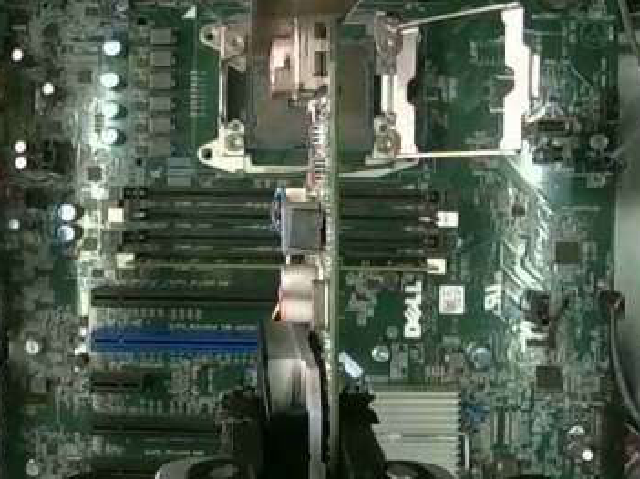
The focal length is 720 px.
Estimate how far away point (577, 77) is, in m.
0.329
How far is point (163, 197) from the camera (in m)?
0.335
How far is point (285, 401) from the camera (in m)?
0.142
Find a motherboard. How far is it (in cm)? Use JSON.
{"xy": [154, 157], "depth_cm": 33.8}
